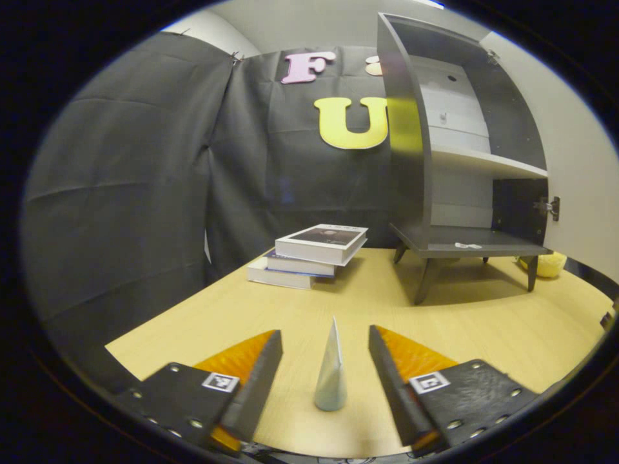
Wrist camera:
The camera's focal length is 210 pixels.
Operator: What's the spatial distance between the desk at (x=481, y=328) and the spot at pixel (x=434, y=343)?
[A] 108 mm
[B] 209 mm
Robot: [A] 108 mm
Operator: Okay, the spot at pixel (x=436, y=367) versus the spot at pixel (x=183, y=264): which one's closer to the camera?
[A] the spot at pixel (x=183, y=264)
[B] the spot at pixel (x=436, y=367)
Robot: [B] the spot at pixel (x=436, y=367)
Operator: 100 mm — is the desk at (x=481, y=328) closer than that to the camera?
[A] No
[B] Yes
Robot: [A] No
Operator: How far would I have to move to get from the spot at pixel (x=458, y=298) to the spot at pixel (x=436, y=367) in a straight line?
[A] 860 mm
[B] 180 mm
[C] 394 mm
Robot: [C] 394 mm
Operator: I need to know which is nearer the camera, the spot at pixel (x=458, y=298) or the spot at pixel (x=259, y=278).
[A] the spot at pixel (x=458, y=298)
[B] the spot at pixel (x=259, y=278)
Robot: [A] the spot at pixel (x=458, y=298)
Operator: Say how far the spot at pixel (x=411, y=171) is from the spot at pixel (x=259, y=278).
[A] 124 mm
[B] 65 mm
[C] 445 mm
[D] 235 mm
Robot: [C] 445 mm
